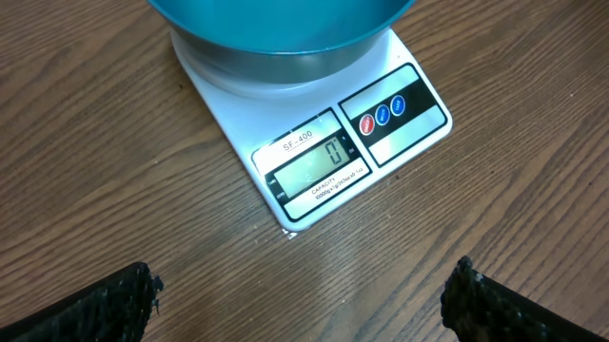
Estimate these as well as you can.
Operator: What's the lateral misalignment of the scale at (245, 108) relative to the jaws?
Robot: 4.1 cm to the left
Operator: vertical distance from gripper axis to the scale at (245, 108) (tool frame)?
Robot: 1.7 cm up
Operator: Forward distance along the tool axis, fingertips to the scale at (245, 108)?
Robot: 14.3 cm
